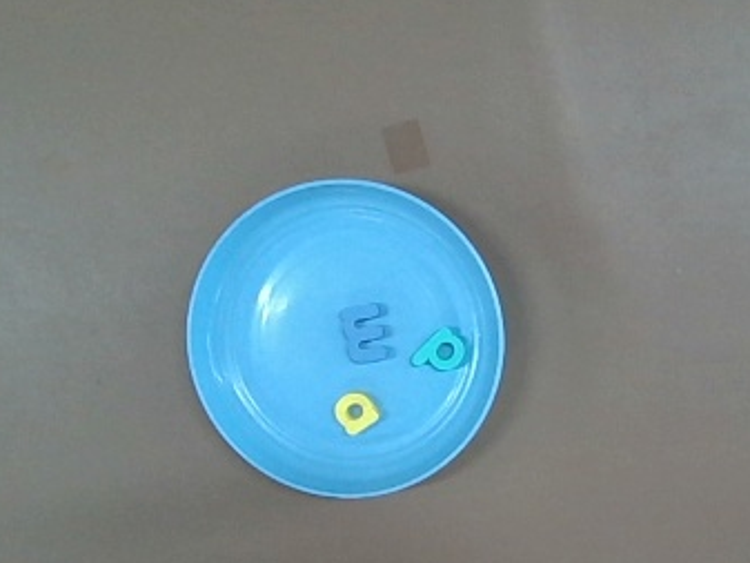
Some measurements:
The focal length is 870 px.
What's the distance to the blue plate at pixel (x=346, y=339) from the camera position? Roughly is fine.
0.56 meters
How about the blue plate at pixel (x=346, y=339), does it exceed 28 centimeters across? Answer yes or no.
no
